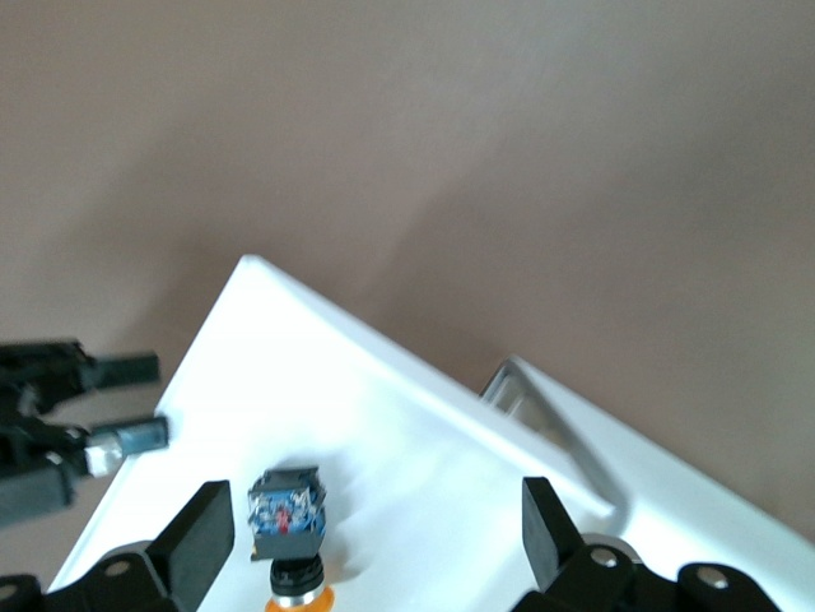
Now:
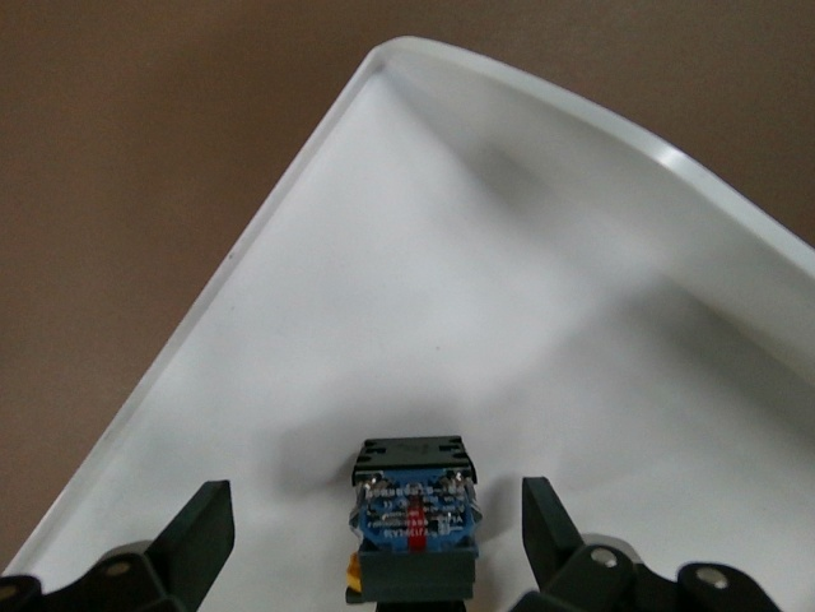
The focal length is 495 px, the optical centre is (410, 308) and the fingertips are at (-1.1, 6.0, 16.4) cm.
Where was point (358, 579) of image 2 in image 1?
[255, 549]
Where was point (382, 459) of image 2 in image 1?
[265, 485]
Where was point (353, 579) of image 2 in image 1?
[254, 549]
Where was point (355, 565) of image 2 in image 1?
[254, 541]
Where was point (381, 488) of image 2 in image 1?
[263, 501]
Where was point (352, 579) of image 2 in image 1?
[253, 549]
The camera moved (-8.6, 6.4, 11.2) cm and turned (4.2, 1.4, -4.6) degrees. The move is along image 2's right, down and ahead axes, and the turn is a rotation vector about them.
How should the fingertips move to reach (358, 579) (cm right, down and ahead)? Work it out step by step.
In image 1: (255, 549)
Lens distortion: small
With the camera's turn undone = (255, 549) rotated by (-4.2, -1.4, 4.6) degrees = (214, 583)
Shift in x = 214 - 358 = -144 px
Pixels from centre = 214 - 410 = -196 px
Depth = (focal length * move right - pixels from centre * move ahead) / shift = (495 * (-8.6) - (-196) * 11.2) / (-144) = (-4257 - (-2195.2)) / (-144) = -2061.8 / (-144) = 14.3 cm
Right of the camera = (x - centre x) * depth / focal length = (358 - 410) * 14.3 / 495 = -1.5 cm
Down from the camera = (y - centre y) * depth / focal length = (579 - 308) * 14.3 / 495 = 7.8 cm
Offset = (right, down, depth) - fingertips = (-1.5, 7.8, 14.3) - (-1.1, 6.0, 16.4) = (-0.4, 1.8, -2.1) cm
Would the fingertips close on that exact spot? maybe
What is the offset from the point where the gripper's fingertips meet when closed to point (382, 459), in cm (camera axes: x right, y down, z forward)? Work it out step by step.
In image 1: (265, 485)
Lens distortion: small
With the camera's turn undone = (265, 485) rotated by (-4.2, -1.4, 4.6) degrees = (232, 515)
Shift in x = 232 - 382 = -150 px
Pixels from centre = 232 - 410 = -178 px
Depth = (focal length * move right - pixels from centre * move ahead) / shift = (495 * (-8.6) - (-178) * 11.2) / (-150) = (-4257 - (-1993.6)) / (-150) = -2263.4 / (-150) = 15.1 cm
Right of the camera = (x - centre x) * depth / focal length = (382 - 410) * 15.1 / 495 = -0.9 cm
Down from the camera = (y - centre y) * depth / focal length = (459 - 308) * 15.1 / 495 = 4.6 cm
Offset = (right, down, depth) - fingertips = (-0.9, 4.6, 15.1) - (-1.1, 6.0, 16.4) = (0.2, -1.4, -1.3) cm
Would the fingertips close on that exact spot? maybe
